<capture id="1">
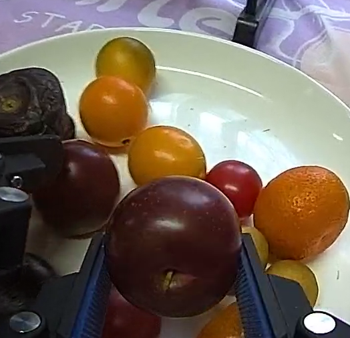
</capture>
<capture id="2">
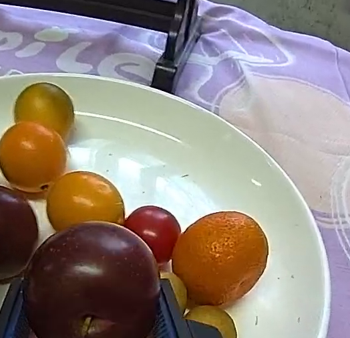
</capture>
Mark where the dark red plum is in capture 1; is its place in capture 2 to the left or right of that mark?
Left.
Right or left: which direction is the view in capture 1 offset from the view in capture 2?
Left.
